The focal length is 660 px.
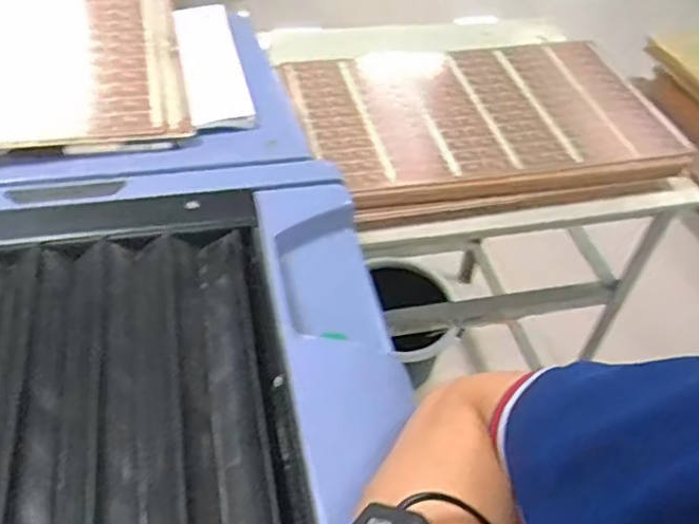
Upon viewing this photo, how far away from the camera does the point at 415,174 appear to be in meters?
0.84

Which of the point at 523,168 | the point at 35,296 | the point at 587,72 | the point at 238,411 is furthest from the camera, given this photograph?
the point at 587,72

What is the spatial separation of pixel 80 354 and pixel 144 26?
37.0cm

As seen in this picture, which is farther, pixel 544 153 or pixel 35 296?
pixel 544 153

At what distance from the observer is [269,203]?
510mm

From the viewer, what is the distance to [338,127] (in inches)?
34.41

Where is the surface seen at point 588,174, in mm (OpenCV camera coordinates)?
(311, -114, 857)

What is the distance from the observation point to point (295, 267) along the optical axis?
0.49 metres

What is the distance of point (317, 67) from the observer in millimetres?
930

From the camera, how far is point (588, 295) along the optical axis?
3.318 feet

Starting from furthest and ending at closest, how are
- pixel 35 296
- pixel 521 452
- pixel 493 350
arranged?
pixel 493 350 → pixel 35 296 → pixel 521 452

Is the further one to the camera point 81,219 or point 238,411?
point 81,219

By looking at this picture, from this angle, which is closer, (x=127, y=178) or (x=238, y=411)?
(x=238, y=411)

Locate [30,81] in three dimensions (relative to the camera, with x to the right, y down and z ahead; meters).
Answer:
(-0.269, -0.152, 0.551)

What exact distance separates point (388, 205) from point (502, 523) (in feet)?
1.79

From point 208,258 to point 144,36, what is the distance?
271mm

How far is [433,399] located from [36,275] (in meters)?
0.29

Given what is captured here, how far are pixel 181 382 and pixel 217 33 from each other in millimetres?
403

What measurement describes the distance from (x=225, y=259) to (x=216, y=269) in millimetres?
11

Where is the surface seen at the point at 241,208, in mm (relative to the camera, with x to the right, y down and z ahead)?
(-83, -41, 502)

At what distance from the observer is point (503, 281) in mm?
1568

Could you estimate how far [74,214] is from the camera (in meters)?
0.49

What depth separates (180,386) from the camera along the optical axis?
0.40m
